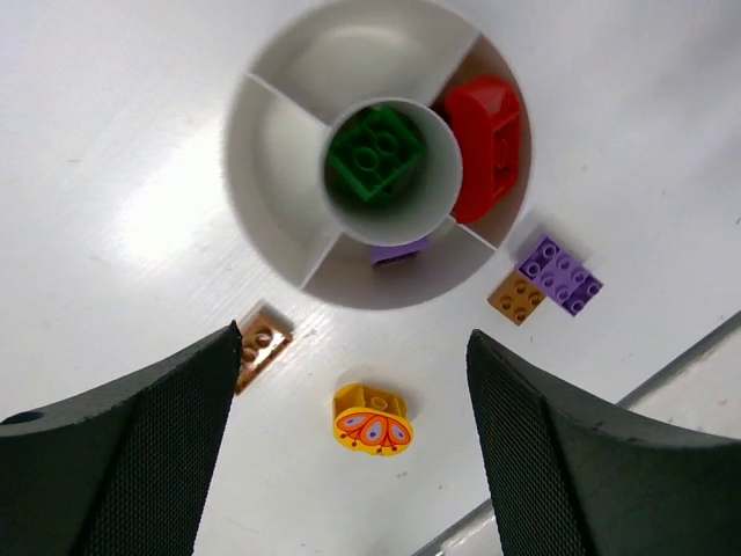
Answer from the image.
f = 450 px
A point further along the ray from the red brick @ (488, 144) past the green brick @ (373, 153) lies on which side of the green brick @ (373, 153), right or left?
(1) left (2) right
(1) left
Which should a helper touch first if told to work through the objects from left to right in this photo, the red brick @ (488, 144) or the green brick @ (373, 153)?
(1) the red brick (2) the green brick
(2) the green brick
